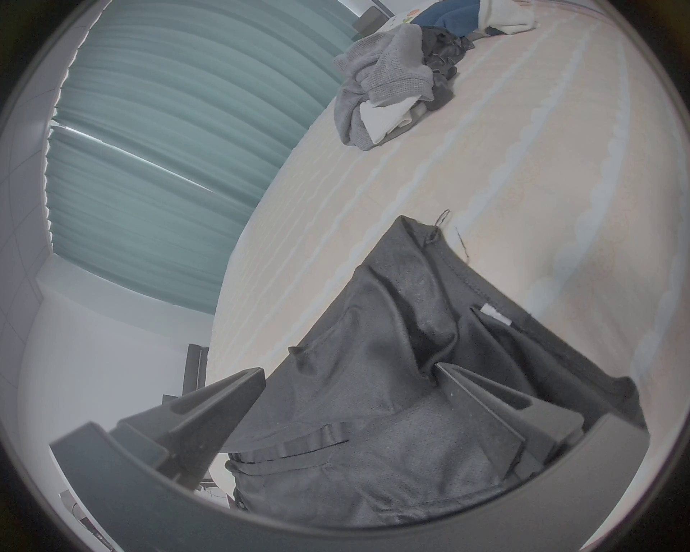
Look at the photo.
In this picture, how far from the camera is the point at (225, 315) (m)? 0.716m
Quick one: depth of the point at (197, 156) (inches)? 39.2in
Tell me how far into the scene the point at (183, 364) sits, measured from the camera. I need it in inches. 62.5in
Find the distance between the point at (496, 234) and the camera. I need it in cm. 10.5cm
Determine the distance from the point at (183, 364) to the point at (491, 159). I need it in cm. 269.8cm
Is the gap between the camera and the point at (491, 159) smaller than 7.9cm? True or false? false
